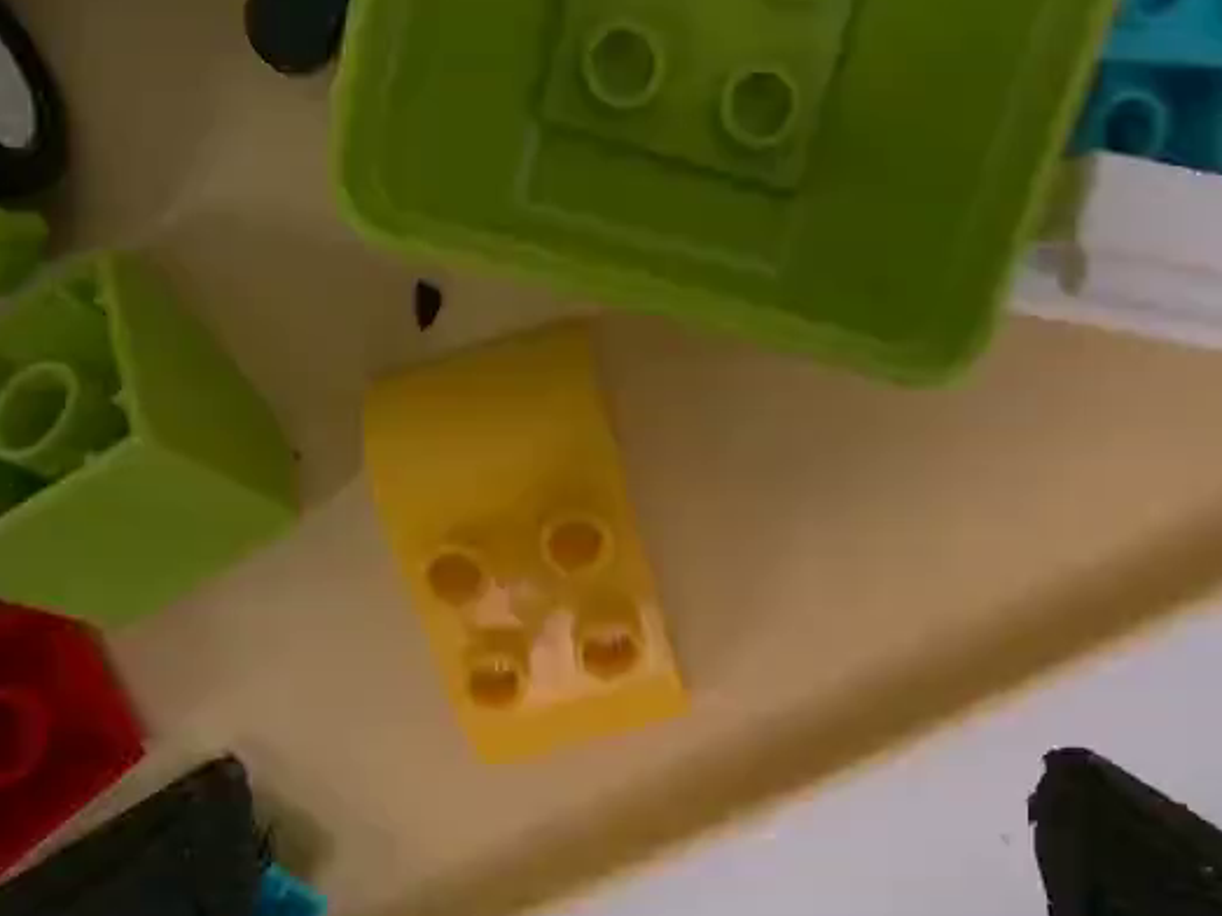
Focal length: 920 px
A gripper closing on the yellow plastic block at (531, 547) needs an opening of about three centimetres.
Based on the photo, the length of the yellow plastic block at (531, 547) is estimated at six centimetres.
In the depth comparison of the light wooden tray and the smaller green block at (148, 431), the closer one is the smaller green block.
